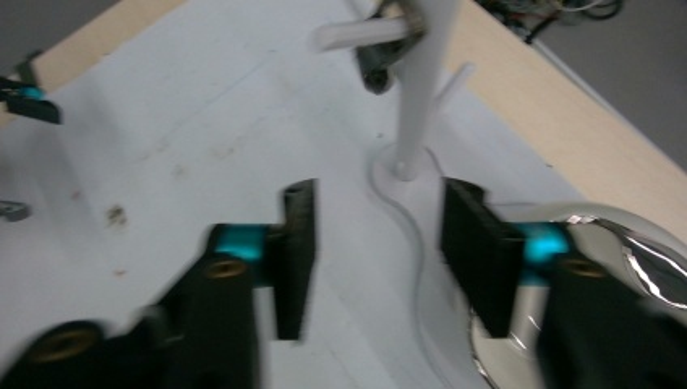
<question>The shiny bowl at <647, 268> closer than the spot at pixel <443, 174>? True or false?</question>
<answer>True</answer>
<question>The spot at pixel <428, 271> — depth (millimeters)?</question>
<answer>286mm</answer>
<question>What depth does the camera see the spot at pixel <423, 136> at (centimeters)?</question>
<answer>23.2cm</answer>
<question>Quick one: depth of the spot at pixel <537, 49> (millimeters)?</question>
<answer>1033mm</answer>
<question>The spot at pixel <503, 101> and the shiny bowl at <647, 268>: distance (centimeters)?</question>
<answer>20.5cm</answer>
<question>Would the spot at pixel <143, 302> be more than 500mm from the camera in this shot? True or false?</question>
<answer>False</answer>
